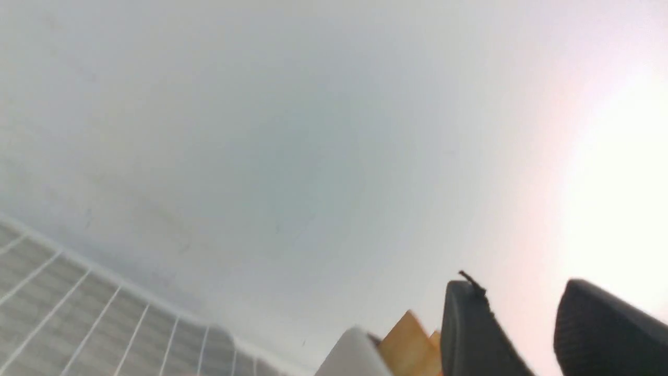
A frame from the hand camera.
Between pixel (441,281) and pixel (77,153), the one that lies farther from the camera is pixel (441,281).
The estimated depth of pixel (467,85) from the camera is 0.79 m.
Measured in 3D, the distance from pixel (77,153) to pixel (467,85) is 0.62 m.
